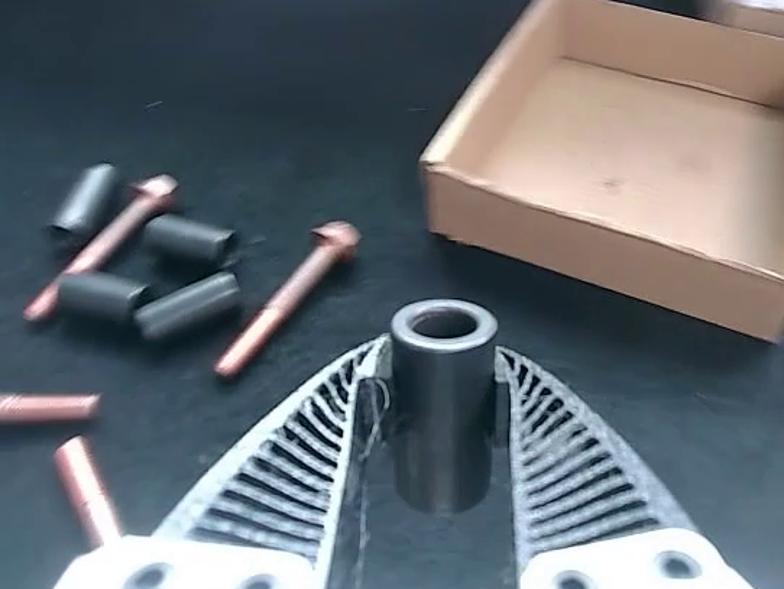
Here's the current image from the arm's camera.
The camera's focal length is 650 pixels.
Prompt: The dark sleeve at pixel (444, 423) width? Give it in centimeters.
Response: 1.9

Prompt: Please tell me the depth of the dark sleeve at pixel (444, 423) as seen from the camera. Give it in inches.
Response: 4.7

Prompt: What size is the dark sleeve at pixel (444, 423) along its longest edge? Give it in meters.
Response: 0.042

